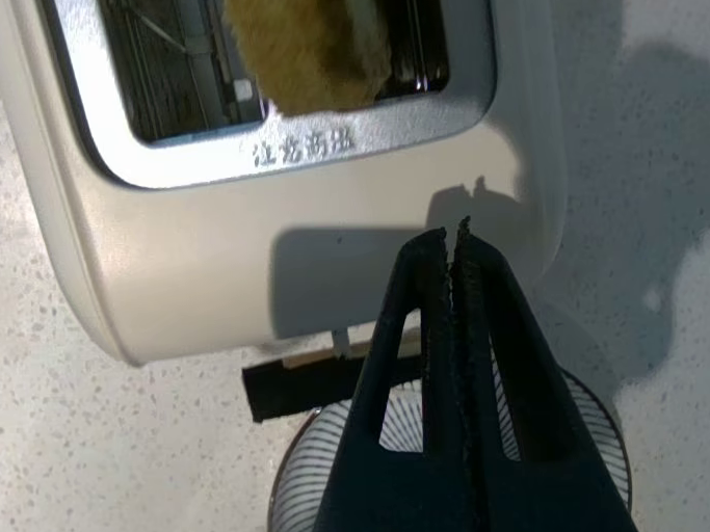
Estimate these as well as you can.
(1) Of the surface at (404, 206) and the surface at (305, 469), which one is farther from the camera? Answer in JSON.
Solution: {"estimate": "surface at (305, 469)"}
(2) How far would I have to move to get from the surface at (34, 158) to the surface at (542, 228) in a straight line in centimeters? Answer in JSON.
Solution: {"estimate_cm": 11.9}
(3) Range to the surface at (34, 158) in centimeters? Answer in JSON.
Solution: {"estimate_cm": 15.1}
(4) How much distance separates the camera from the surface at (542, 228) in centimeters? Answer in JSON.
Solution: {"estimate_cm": 16.5}
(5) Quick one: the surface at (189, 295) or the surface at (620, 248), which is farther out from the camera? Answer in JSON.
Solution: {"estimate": "surface at (620, 248)"}
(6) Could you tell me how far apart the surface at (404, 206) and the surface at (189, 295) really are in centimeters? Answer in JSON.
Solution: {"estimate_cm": 5.5}
